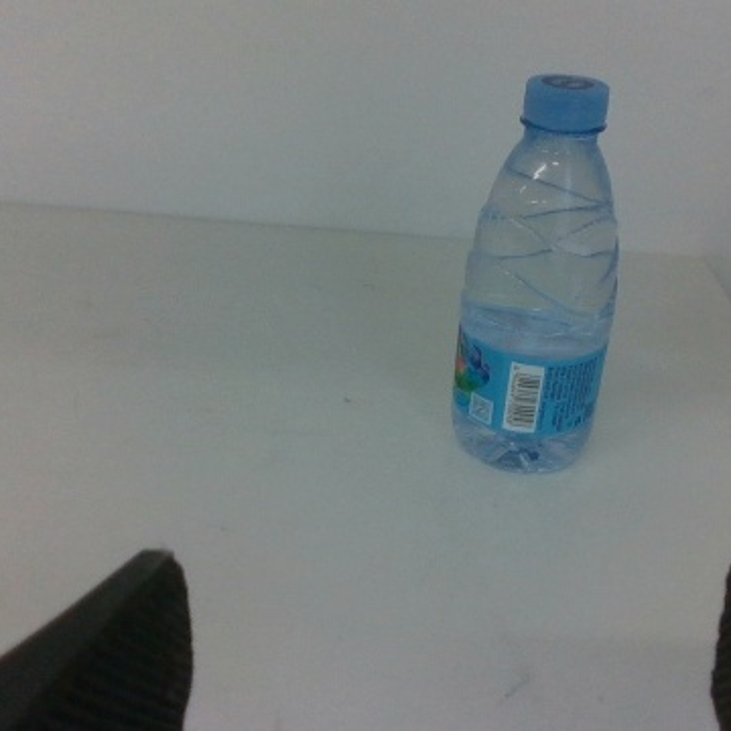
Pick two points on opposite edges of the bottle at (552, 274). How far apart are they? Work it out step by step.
True size ~ 6.3 cm
Edges: (467, 261), (615, 285)
Size in pixels = sqrt((615 - 467)**2 + (285 - 261)**2) = 150 px
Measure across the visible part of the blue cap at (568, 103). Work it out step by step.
True size ~ 3.2 cm
Edges: (524, 99), (605, 108)
Size in pixels = sqrt((605 - 524)**2 + (108 - 99)**2) = 81 px
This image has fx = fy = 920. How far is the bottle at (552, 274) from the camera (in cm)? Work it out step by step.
Depth = focal length * true size / size in pixels = 920 * 6.3 / 150 = 38.6 cm
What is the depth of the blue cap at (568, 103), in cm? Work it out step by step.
Depth = focal length * true size / size in pixels = 920 * 3.2 / 81 = 36.3 cm
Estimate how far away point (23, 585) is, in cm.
33.3
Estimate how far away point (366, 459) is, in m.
0.415
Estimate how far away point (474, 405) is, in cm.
40.5
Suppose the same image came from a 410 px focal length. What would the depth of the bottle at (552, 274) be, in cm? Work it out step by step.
Depth = focal length * true size / size in pixels = 410 * 6.3 / 150 = 17.2 cm
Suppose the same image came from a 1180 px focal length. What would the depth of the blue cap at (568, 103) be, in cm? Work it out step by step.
Depth = focal length * true size / size in pixels = 1180 * 3.2 / 81 = 46.6 cm
